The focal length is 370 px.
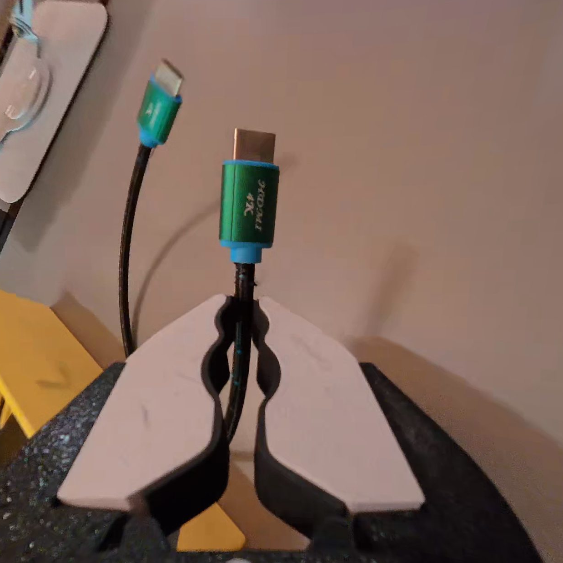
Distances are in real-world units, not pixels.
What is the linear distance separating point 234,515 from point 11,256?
1.129ft

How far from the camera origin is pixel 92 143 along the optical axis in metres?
0.356

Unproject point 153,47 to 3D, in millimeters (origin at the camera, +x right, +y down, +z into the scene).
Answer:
(-121, -207, 355)

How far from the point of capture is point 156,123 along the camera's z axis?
158 mm

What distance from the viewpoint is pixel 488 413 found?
0.178m

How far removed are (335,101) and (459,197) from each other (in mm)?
105

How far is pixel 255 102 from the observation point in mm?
289

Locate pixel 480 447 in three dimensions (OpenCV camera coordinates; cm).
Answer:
(9.2, 8.0, 17.4)

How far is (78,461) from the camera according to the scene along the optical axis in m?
0.061

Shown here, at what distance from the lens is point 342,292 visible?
222mm

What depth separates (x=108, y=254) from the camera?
1.003 ft

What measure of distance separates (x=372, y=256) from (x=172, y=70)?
0.447 ft

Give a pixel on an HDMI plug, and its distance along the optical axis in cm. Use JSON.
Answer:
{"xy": [249, 198], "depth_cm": 11.9}

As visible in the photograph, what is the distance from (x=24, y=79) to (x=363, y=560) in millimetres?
552

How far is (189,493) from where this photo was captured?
0.203 ft

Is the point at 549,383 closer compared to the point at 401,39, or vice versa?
the point at 549,383
